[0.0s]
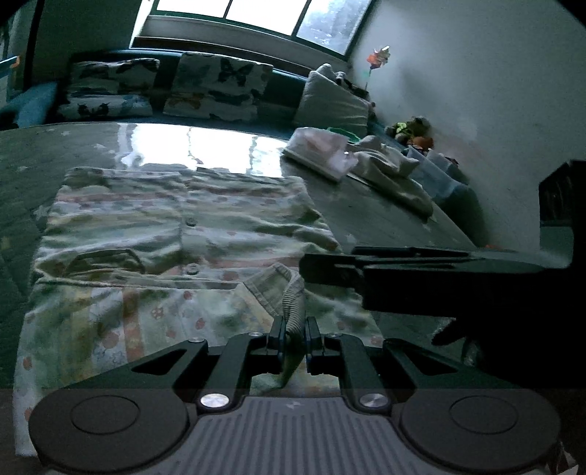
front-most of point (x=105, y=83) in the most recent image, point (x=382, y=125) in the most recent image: Point (x=105, y=83) in the most recent image.
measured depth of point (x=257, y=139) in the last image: 51.0 centimeters.
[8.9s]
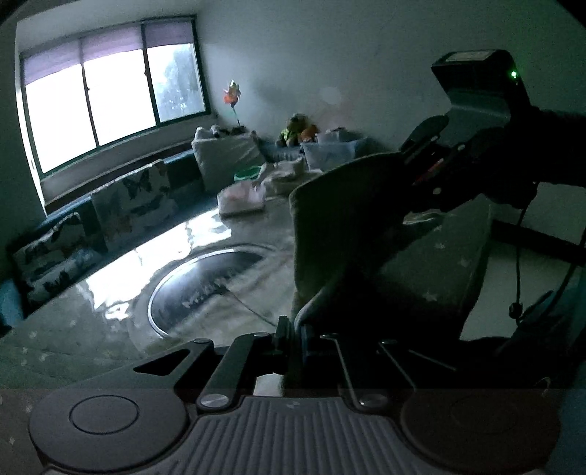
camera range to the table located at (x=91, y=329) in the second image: 36.7 centimeters.
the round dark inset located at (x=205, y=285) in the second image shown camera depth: 43.5 centimeters.
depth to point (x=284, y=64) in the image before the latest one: 184.3 centimeters.
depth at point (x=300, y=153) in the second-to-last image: 46.8 centimeters.
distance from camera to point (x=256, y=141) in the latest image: 239.7 centimeters.
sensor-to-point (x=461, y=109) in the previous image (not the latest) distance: 143.0 centimeters.
